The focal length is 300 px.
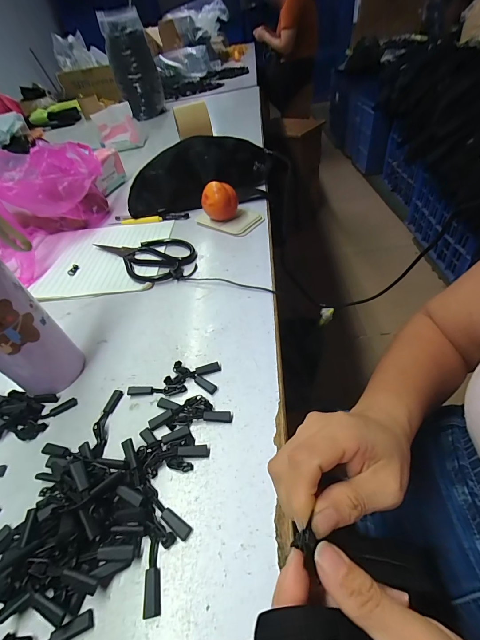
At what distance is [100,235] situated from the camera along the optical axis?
1.712 feet

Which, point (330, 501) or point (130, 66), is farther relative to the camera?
point (130, 66)

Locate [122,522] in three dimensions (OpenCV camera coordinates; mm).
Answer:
(-82, 142, 209)

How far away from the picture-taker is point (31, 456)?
0.868ft

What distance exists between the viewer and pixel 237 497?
0.220 m

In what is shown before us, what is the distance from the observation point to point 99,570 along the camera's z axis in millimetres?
195

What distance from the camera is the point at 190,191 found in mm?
537

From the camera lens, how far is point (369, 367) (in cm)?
126.5

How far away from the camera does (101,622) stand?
0.604ft

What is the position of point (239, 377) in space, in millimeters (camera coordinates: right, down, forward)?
(-1, 56, 291)

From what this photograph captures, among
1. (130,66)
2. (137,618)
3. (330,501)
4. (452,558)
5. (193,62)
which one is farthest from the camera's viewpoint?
(193,62)

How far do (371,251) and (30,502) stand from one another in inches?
72.59

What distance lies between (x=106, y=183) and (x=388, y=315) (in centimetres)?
118.4

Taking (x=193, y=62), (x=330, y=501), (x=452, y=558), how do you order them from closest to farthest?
(x=330, y=501) → (x=452, y=558) → (x=193, y=62)

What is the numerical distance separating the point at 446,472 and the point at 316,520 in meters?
0.181

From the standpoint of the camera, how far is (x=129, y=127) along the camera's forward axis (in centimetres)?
86.0

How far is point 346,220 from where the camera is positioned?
1891mm

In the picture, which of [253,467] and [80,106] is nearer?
[253,467]

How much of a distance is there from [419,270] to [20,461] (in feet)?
5.561

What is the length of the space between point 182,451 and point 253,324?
15.2 cm

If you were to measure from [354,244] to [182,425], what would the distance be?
1.777 metres

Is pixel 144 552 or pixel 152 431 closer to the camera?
pixel 144 552

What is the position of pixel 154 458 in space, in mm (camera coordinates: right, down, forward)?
(-69, 111, 239)
